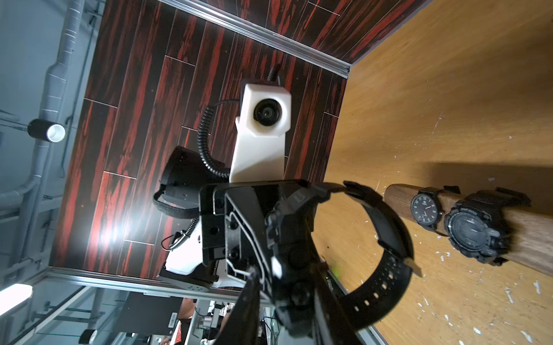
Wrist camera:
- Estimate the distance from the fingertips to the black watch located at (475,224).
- Roughly 8.9 inches.
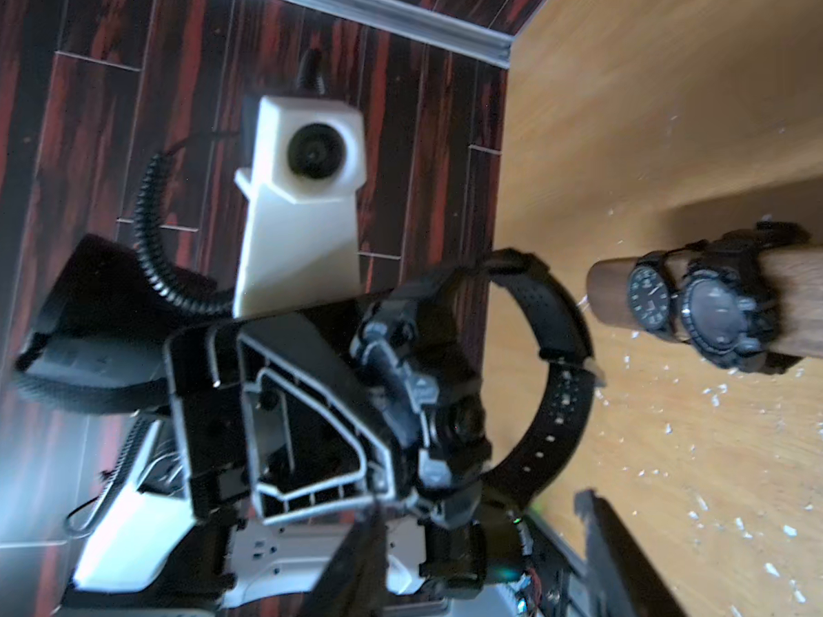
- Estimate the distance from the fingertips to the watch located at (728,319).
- Roughly 7.4 inches.
